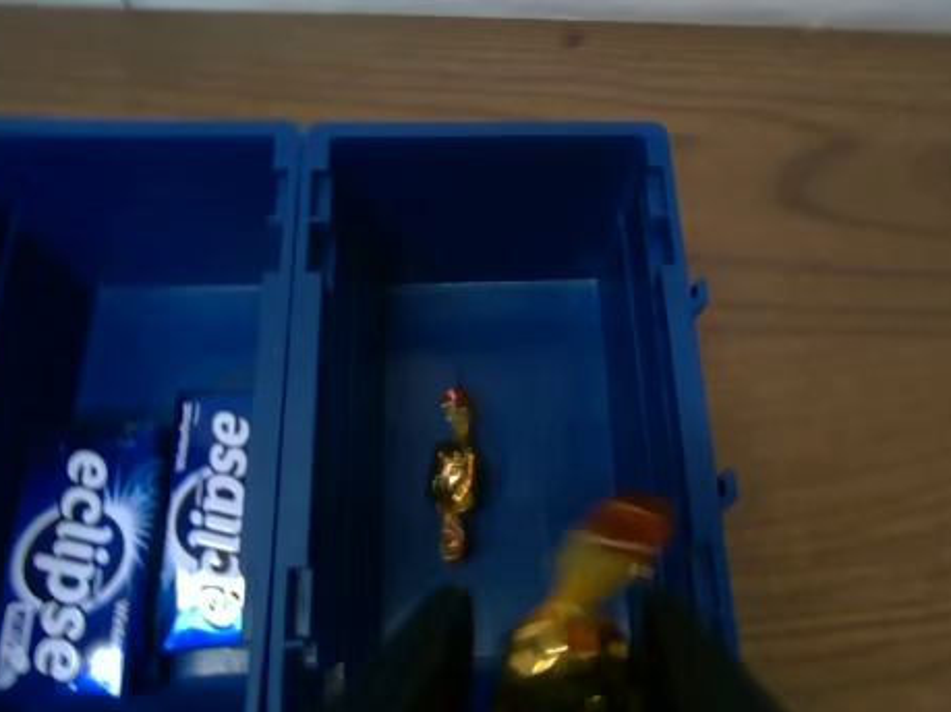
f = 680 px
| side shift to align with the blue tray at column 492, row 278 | 30 mm to the left |
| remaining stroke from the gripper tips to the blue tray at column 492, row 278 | 167 mm |
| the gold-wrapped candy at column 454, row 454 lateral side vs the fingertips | Left |
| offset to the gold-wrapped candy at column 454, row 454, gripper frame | 38 mm to the left; 53 mm down; 110 mm forward |
